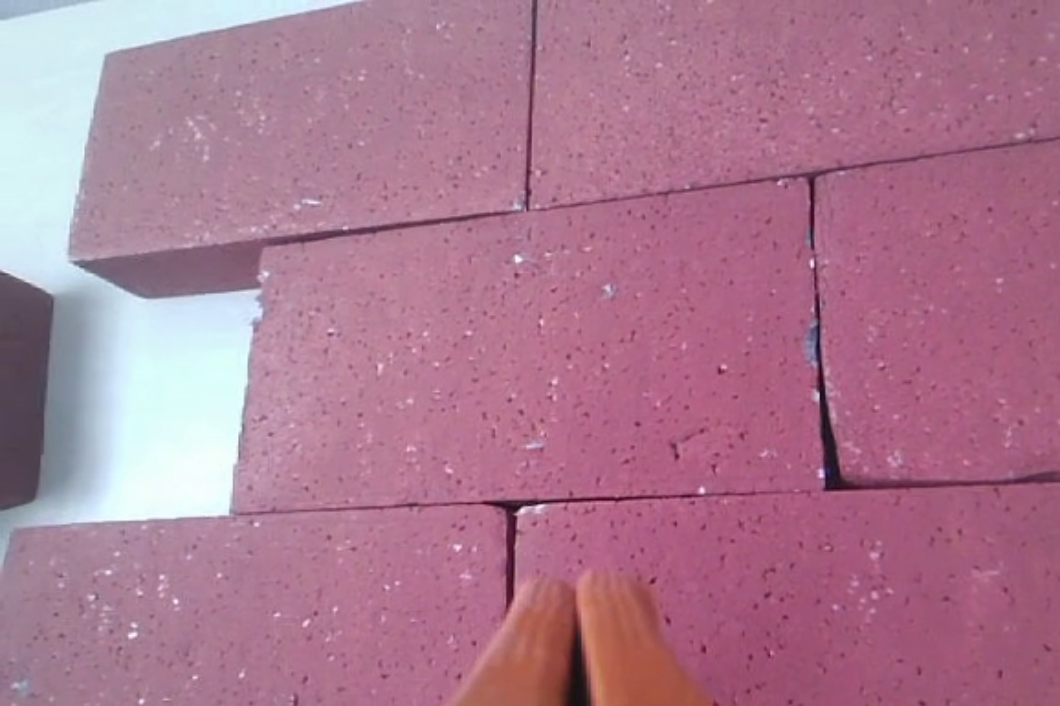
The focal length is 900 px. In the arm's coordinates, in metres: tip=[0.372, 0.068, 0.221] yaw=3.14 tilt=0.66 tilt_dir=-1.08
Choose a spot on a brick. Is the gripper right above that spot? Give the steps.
Brick: pixel (996, 283)
Spot straight below the gripper: (771, 620)
Error right in the picture: about 0.077 m
Error up in the picture: about 0.112 m
Picture right, in the arm's axes = (cos(yaw), sin(yaw)) = (cos(3.14), sin(3.14)) = (-1.000, 0.002)
Picture up, in the arm's axes = (-sin(yaw), cos(yaw)) = (-0.002, -1.000)
Move = error right * picture right + error up * picture up = 0.077 * (-1.000, 0.002) + 0.112 * (-0.002, -1.000) = (-0.077, -0.112) m
Goal = tip + move = (0.372, 0.068) + (-0.077, -0.112) = (0.295, -0.044) m
Distance to move = sqrt((-0.077)^2 + (-0.112)^2) = 0.136 m
Lined up (within 0.02 m)? 0.136 >= 0.02, so no
